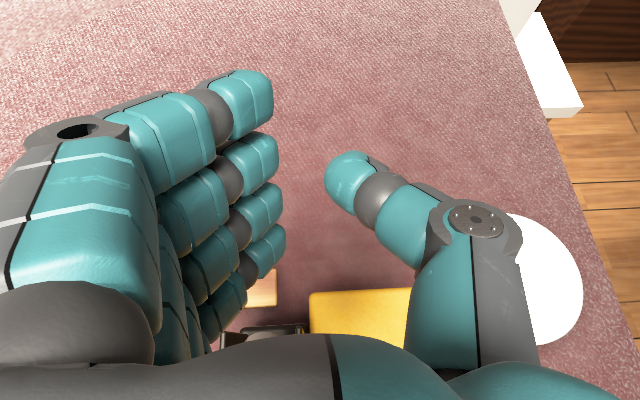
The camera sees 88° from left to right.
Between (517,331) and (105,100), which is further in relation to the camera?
(105,100)

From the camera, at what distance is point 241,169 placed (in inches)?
5.56

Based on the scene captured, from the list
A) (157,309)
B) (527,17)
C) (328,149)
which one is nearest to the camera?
(157,309)

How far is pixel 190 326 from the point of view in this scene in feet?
0.351

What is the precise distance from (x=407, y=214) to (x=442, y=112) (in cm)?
65.6

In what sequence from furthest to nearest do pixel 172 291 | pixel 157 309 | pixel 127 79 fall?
1. pixel 127 79
2. pixel 172 291
3. pixel 157 309

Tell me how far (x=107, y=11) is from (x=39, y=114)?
31.4 centimetres

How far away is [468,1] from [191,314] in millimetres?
1019

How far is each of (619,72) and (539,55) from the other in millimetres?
1077

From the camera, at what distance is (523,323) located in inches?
3.46

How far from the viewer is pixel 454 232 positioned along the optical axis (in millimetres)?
113

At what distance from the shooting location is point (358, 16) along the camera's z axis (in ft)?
2.699

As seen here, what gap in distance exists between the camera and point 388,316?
391 mm

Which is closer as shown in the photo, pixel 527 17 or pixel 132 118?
pixel 132 118

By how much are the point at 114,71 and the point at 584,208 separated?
1.801 m

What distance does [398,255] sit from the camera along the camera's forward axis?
5.30 inches

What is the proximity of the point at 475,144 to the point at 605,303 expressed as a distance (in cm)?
35.3

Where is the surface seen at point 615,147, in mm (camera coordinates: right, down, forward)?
(1418, -252, 1591)

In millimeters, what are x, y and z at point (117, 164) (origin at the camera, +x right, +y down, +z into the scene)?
(-46, -8, 75)

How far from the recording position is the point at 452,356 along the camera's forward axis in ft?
0.258

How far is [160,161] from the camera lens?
10.0cm

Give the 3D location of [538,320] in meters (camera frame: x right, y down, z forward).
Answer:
(0.352, 0.194, 0.534)
